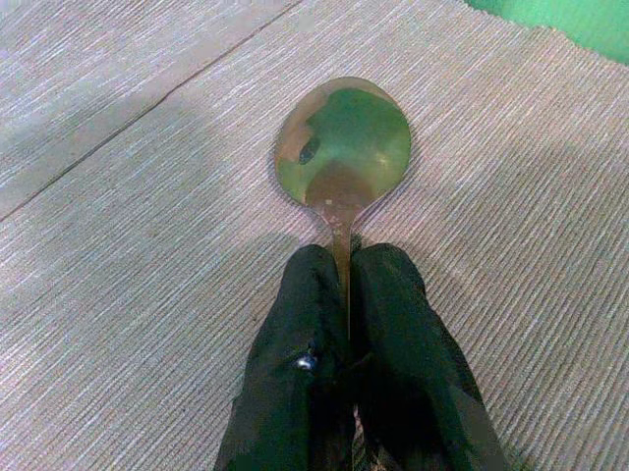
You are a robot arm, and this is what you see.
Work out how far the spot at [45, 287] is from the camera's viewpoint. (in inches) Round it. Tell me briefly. The spot at [45, 287] sits 4 in from the camera.
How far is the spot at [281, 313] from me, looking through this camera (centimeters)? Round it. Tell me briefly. The spot at [281, 313] appears at a camera distance of 8 cm.
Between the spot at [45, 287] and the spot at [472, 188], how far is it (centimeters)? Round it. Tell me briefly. The straight-line distance between the spot at [472, 188] and the spot at [45, 287] is 12 cm.
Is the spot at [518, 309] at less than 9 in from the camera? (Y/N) Y
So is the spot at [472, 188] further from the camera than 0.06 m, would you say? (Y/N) Y
